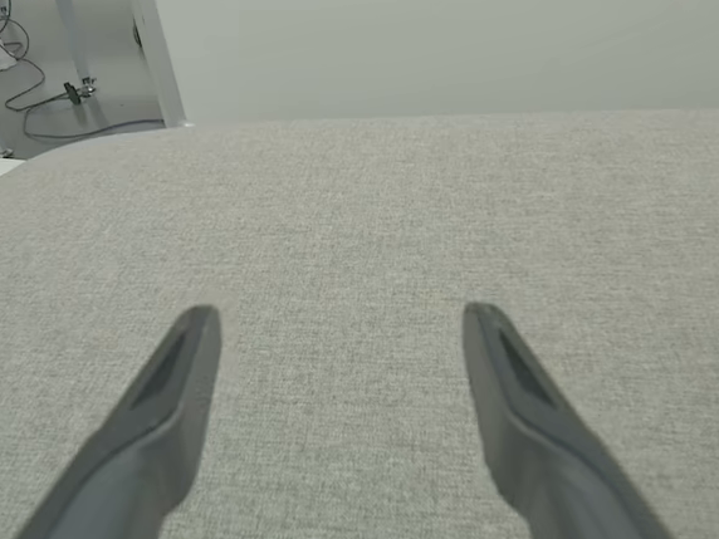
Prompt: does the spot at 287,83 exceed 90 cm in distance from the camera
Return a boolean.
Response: False

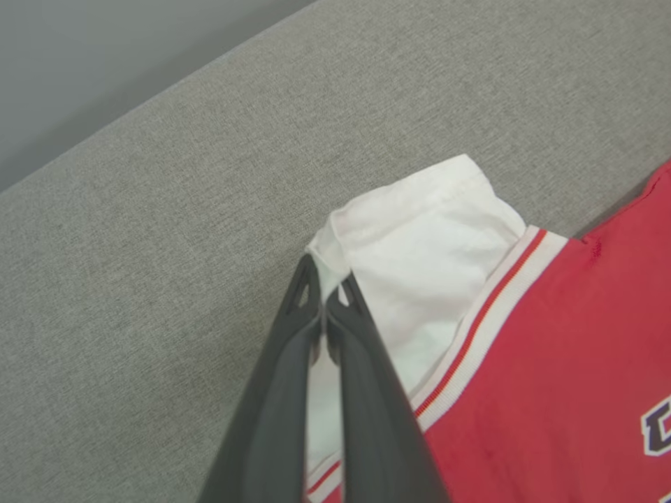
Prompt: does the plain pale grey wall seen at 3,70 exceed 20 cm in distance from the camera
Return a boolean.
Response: True

